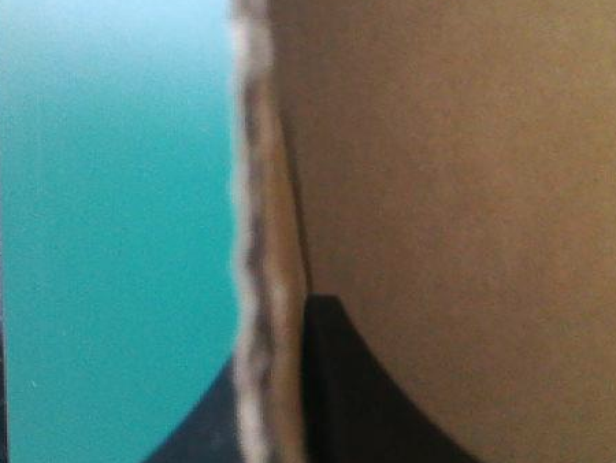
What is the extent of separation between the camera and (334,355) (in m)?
0.096

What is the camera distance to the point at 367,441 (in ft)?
0.252

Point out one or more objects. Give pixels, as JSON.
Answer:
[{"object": "raised wall", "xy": [263, 149]}]

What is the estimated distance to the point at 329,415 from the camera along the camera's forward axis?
84 mm

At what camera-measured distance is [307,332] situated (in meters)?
0.106
